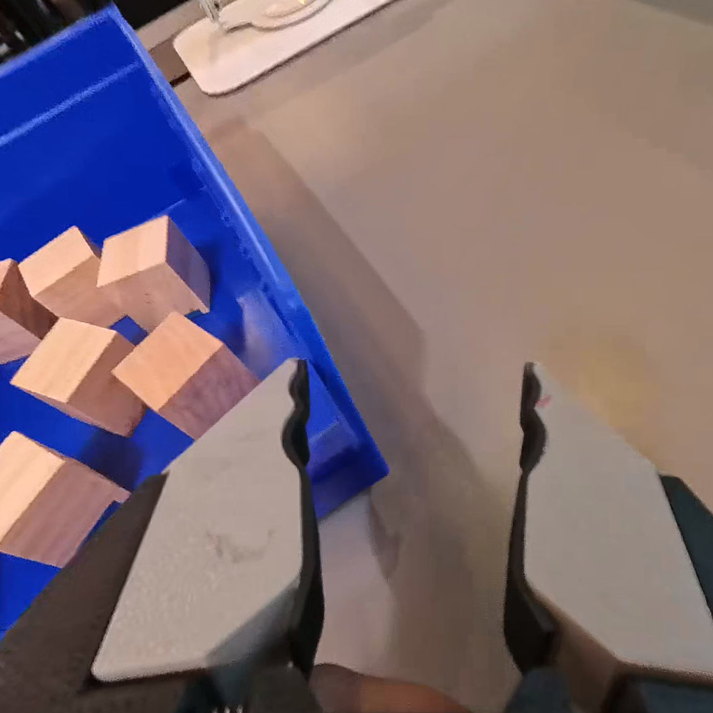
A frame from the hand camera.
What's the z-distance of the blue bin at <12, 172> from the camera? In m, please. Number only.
0.336
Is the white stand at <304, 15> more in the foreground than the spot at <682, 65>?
Nope
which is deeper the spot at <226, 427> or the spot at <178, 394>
spot at <178, 394>
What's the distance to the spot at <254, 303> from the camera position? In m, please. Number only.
0.292
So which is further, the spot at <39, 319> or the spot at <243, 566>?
spot at <39, 319>
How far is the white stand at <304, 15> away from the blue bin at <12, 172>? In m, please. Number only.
0.286
